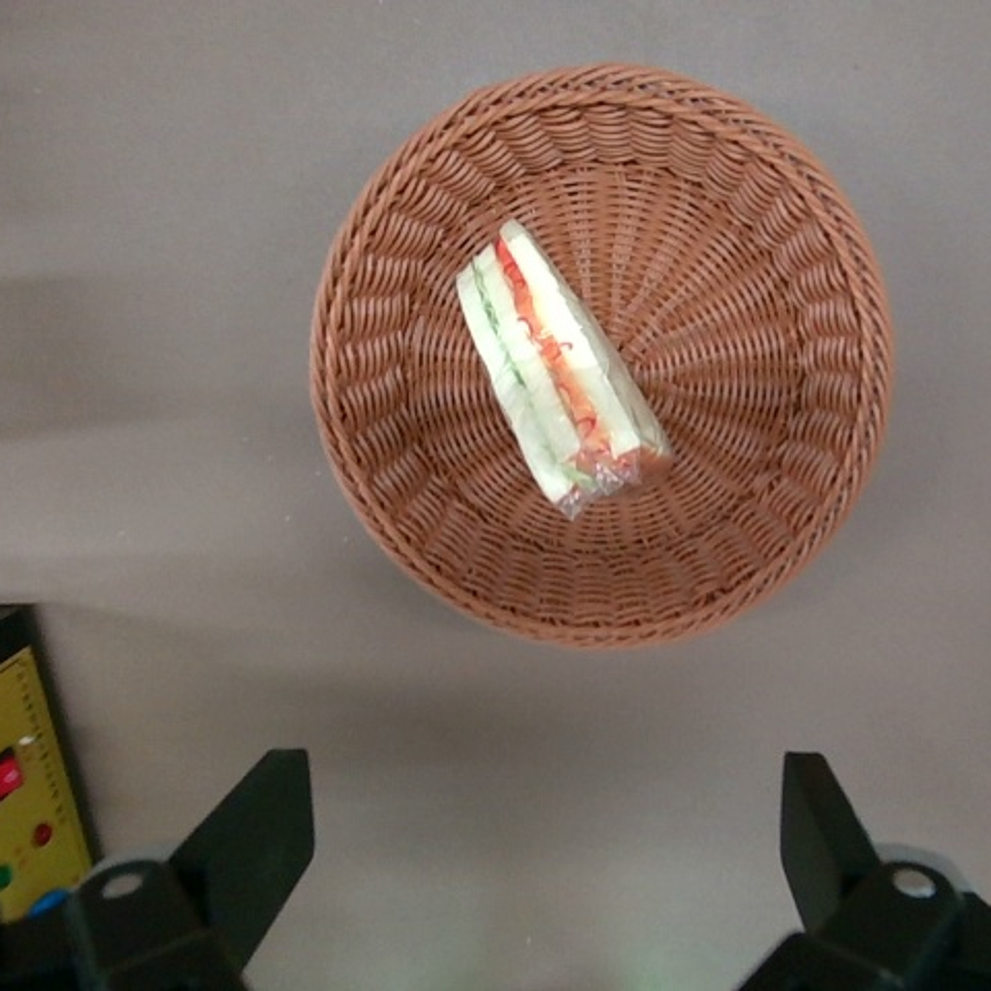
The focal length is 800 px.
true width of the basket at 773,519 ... 29.0 cm
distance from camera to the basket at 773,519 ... 44.8 cm
